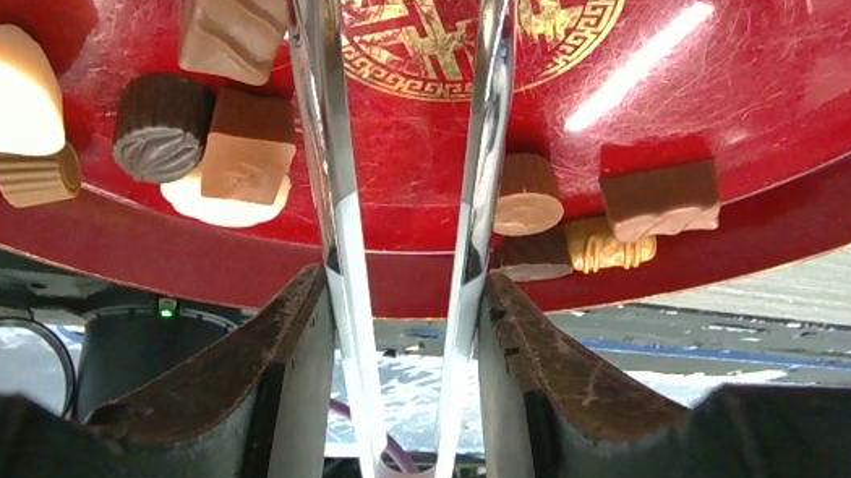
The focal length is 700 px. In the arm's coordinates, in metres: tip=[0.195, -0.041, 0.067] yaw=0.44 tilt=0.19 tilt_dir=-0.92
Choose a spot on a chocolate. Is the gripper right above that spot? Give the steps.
Chocolate: at (234, 26)
Spot straight below the gripper: (394, 79)
Gap right in the image ≈ -0.031 m
Gap up in the image ≈ 0.037 m
Image right, in the arm's axes = (cos(yaw), sin(yaw)) = (cos(0.44), sin(0.44)) = (0.905, 0.426)
Image up, in the arm's axes = (-sin(yaw), cos(yaw)) = (-0.426, 0.905)
Move = gap right × image right + gap up × image up = -0.031 × (0.905, 0.426) + 0.037 × (-0.426, 0.905) = (-0.044, 0.020) m
Goal = tip + move = (0.195, -0.041) + (-0.044, 0.020) = (0.151, -0.021) m
Distance to move = √((-0.044)² + 0.020²) = 0.048 m
Lined up (within 0.02 m)? 0.048 ≥ 0.02, so no
